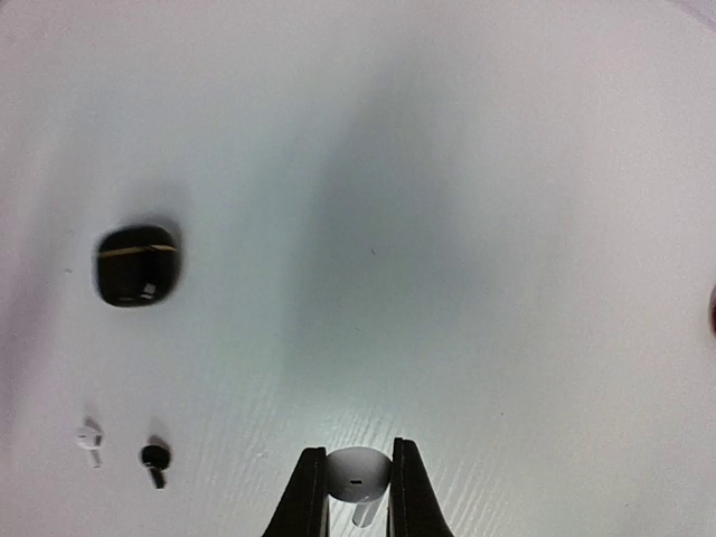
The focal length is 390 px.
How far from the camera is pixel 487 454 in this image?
18.2 cm

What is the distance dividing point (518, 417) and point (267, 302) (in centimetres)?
14.8

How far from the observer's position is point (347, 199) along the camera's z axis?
0.656 feet

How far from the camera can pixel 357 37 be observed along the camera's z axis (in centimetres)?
20.8

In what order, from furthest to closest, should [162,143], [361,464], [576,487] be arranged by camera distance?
[162,143] → [576,487] → [361,464]

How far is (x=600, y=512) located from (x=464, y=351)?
0.484 ft

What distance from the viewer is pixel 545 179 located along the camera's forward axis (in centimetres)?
19.2

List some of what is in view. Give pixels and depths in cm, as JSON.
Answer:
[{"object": "white earbud", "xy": [360, 479], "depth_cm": 7.6}, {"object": "black bud", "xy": [153, 459], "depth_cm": 19.1}, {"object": "shut black case", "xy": [137, 265], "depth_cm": 18.7}, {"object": "loose white bud", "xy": [90, 440], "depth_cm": 20.2}]

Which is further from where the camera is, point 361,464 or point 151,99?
point 151,99

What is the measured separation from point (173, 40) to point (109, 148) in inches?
3.50

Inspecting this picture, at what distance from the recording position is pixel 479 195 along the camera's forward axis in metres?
0.194

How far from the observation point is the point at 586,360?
0.182 m

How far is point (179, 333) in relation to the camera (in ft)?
0.663

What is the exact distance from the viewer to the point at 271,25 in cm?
21.4

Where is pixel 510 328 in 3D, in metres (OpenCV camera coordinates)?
(0.084, 0.031, 0.187)

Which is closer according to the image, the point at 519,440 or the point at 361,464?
the point at 361,464

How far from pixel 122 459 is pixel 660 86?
1.467 feet

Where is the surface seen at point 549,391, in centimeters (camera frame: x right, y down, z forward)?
(10.8, 6.6, 18.2)
